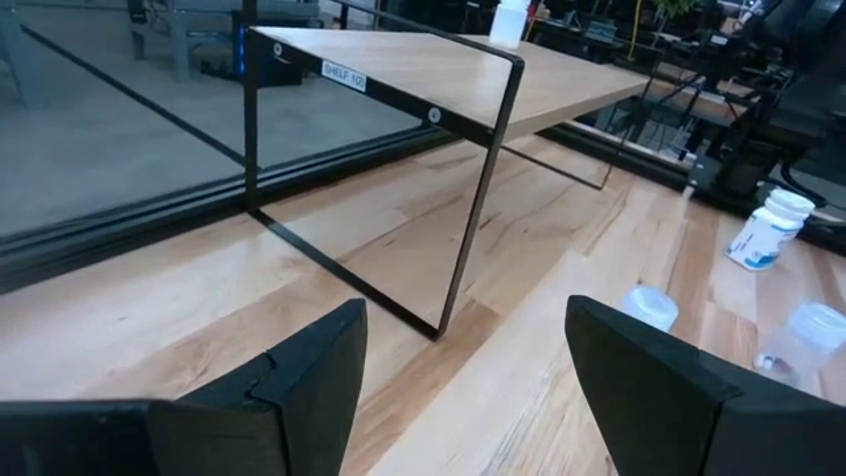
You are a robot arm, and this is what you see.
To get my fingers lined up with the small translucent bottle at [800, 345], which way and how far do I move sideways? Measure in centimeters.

26.2 right

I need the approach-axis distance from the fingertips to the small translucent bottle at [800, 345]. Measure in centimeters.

17.0

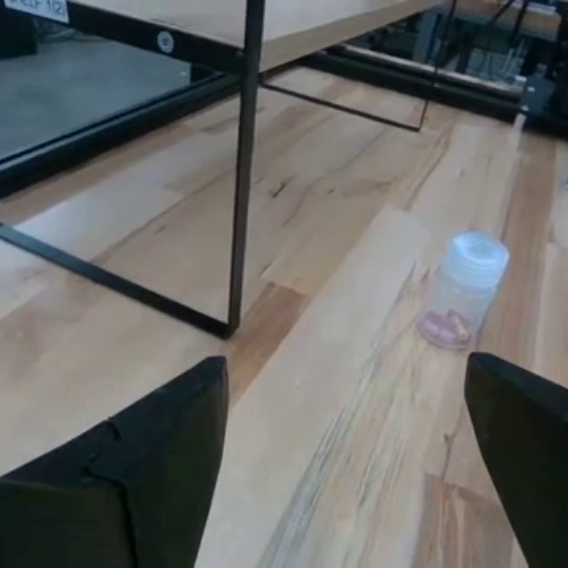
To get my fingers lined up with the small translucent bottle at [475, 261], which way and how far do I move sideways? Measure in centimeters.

8.1 right

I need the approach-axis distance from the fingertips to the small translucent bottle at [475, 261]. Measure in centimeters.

15.9

